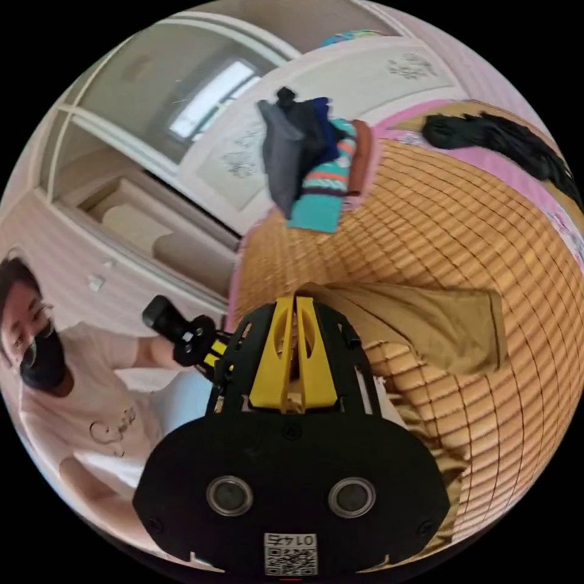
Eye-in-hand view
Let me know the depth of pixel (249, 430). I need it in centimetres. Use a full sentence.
In camera coordinates, pixel (249, 430) has a depth of 4.3 centimetres.
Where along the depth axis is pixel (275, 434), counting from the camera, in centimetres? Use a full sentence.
In camera coordinates, pixel (275, 434) has a depth of 4.3 centimetres.
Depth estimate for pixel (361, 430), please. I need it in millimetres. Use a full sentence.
In camera coordinates, pixel (361, 430) has a depth of 42 millimetres.
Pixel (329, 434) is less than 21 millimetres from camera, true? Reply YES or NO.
NO
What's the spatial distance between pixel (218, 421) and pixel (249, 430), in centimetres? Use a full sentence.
Going straight from pixel (218, 421) to pixel (249, 430) covers 1.1 centimetres.
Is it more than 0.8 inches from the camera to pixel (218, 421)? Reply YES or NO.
YES
